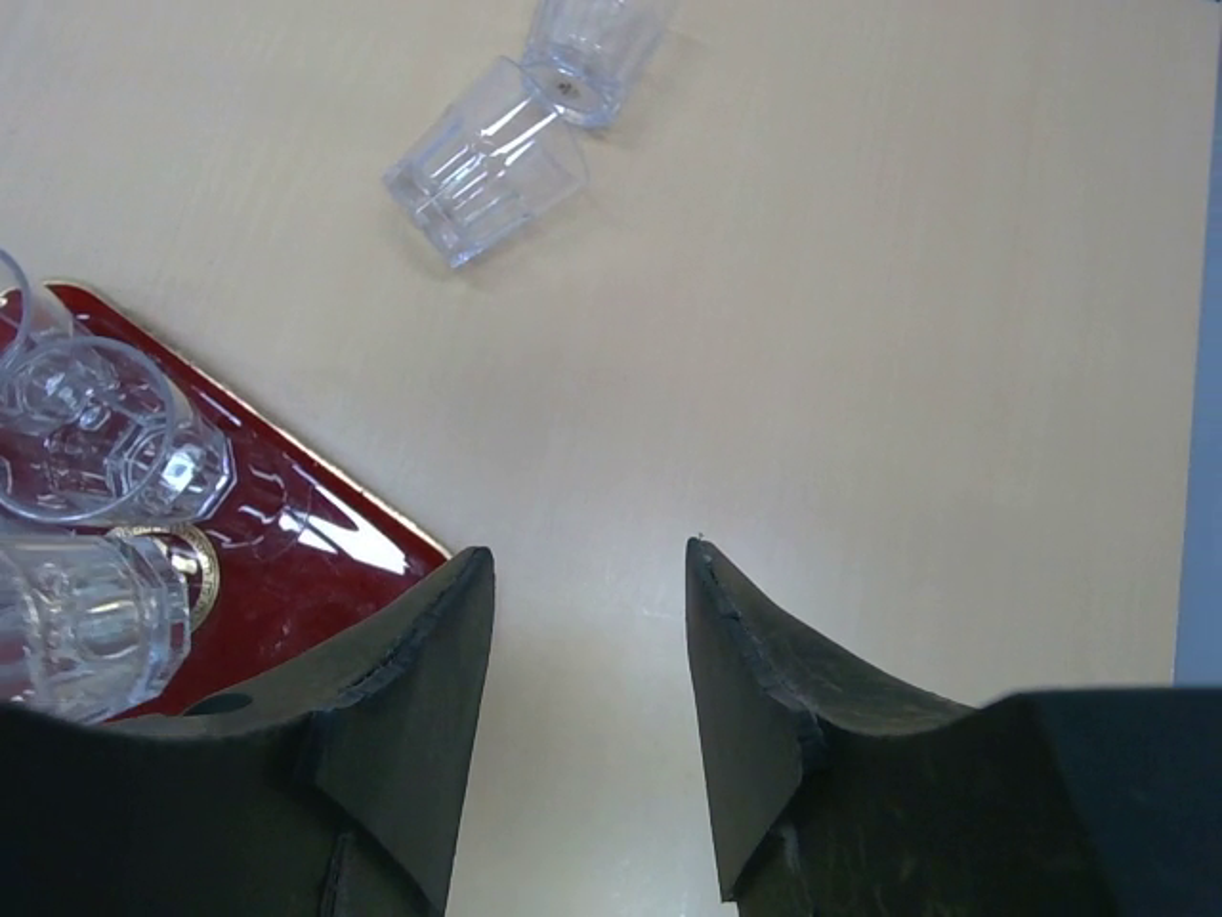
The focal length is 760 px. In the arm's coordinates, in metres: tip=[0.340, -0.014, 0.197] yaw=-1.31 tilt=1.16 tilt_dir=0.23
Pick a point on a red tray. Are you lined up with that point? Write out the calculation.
Red tray: pixel (316, 554)
Where the gripper would land if lowered straight down: (579, 628)
Gap right in the image ≈ -0.108 m
Gap up in the image ≈ 0.030 m
Image right, in the arm's axes = (cos(yaw), sin(yaw)) = (cos(-1.31), sin(-1.31)) = (0.258, -0.966)
Image up, in the arm's axes = (-sin(yaw), cos(yaw)) = (0.966, 0.258)
Move = gap right × image right + gap up × image up = -0.108 × (0.258, -0.966) + 0.030 × (0.966, 0.258) = (0.001, 0.112) m
New position = tip + move = (0.340, -0.014) + (0.001, 0.112) = (0.341, 0.098) m
Length of the move = √(0.001² + 0.112²) = 0.112 m
Lined up (within 0.02 m)? 0.112 ≥ 0.02, so no
